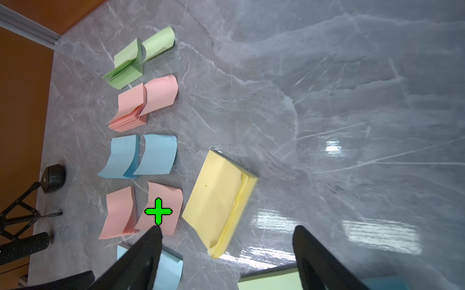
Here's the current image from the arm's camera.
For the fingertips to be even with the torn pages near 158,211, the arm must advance 12.5 centimeters.
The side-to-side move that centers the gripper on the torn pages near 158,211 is 11.2 centimeters left.
